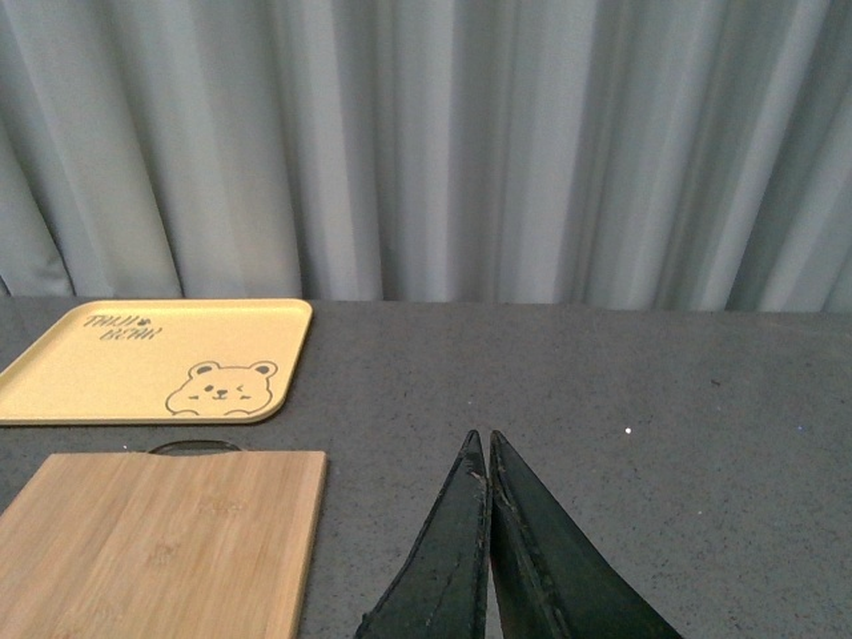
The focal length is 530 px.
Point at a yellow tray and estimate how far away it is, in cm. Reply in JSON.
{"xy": [143, 360], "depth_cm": 60.3}
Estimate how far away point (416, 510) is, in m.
0.421
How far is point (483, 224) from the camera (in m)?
0.703
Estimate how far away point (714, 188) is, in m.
0.655
